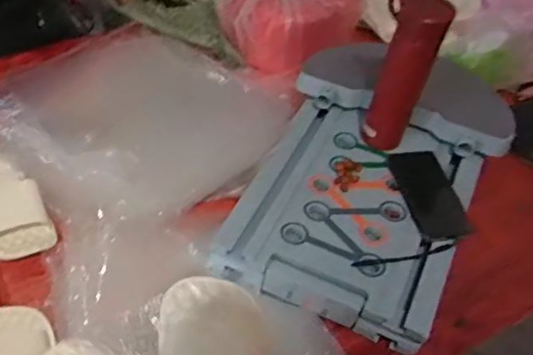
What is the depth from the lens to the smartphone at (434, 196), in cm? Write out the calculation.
Opposite edges: (408, 152), (450, 239)
Actual size parallel to the image plane ≈ 14.4 cm
Apparent size = √((450 − 408)² + (239 − 152)²) = 97 px
Focal length ≈ 540 px
Depth = focal length × actual size ÷ apparent size = 540 × 14.4 ÷ 97 = 80.2 cm
